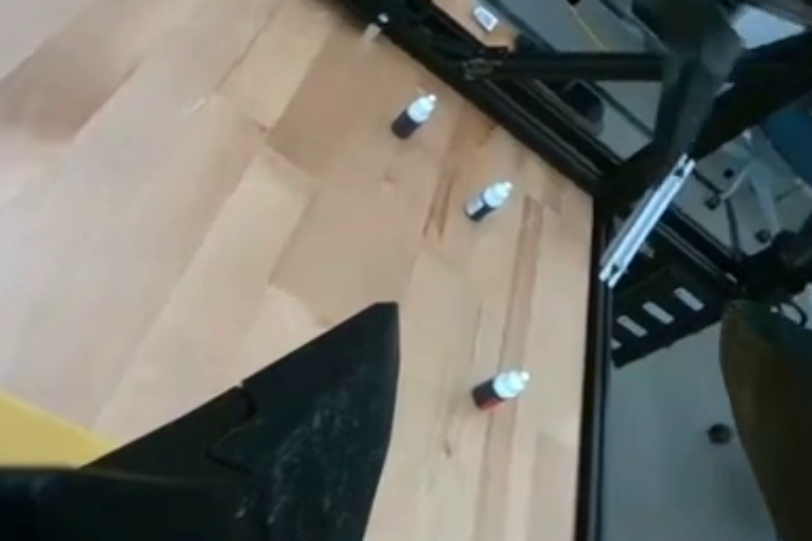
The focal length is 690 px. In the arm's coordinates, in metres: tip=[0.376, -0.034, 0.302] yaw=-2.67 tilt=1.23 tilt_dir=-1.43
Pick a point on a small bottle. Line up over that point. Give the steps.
Small bottle: pixel (497, 391)
Where the gripper would land: below the image
Offset right in the image ≈ 0.237 m
Offset up in the image ≈ 0.179 m
Image right, in the arm's axes = (cos(yaw), sin(yaw)) = (cos(-2.67), sin(-2.67)) = (-0.891, -0.454)
Image up, in the arm's axes = (-sin(yaw), cos(yaw)) = (0.454, -0.891)
Move = offset right × image right + offset up × image up = 0.237 × (-0.891, -0.454) + 0.179 × (0.454, -0.891) = (-0.130, -0.267) m
Target = tip + move = (0.376, -0.034) + (-0.130, -0.267) = (0.246, -0.301) m
Distance to move = √((-0.130)² + (-0.267)²) = 0.297 m
Lined up before the move (within 0.02 m)? 0.297 ≥ 0.02, so no
